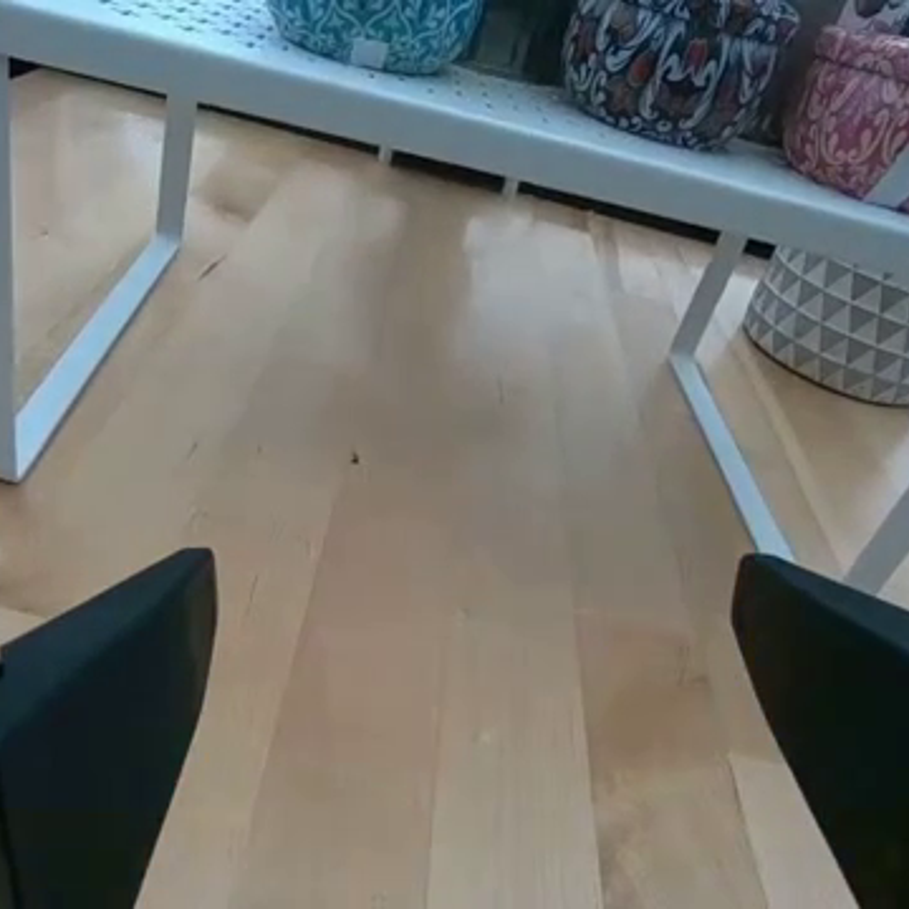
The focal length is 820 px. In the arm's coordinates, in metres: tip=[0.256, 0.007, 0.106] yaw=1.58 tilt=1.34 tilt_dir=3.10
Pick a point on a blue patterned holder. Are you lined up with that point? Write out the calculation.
Blue patterned holder: at (415, 41)
Spot straight below the gripper: below the image
Offset right in the image ≈ -0.019 m
Offset up in the image ≈ 0.156 m
Image right, in the arm's axes = (cos(yaw), sin(yaw)) = (cos(1.58), sin(1.58)) = (-0.009, 1.000)
Image up, in the arm's axes = (-sin(yaw), cos(yaw)) = (-1.000, -0.009)
Move = offset right × image right + offset up × image up = -0.019 × (-0.009, 1.000) + 0.156 × (-1.000, -0.009) = (-0.156, -0.020) m
Target = tip + move = (0.256, 0.007) + (-0.156, -0.020) = (0.100, -0.013) m
Length of the move = √((-0.156)² + (-0.020)²) = 0.157 m
Lined up (within 0.02 m)? 0.157 ≥ 0.02, so no
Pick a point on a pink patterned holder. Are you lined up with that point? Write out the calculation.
Pink patterned holder: at (907, 122)
Spot straight below the gripper: below the image
Offset right in the image ≈ 0.111 m
Offset up in the image ≈ 0.145 m
Image right, in the arm's axes = (cos(yaw), sin(yaw)) = (cos(1.58), sin(1.58)) = (-0.009, 1.000)
Image up, in the arm's axes = (-sin(yaw), cos(yaw)) = (-1.000, -0.009)
Move = offset right × image right + offset up × image up = 0.111 × (-0.009, 1.000) + 0.145 × (-1.000, -0.009) = (-0.146, 0.110) m
Target = tip + move = (0.256, 0.007) + (-0.146, 0.110) = (0.110, 0.117) m
Length of the move = √((-0.146)² + 0.110²) = 0.183 m
Lined up (within 0.02 m)? 0.183 ≥ 0.02, so no
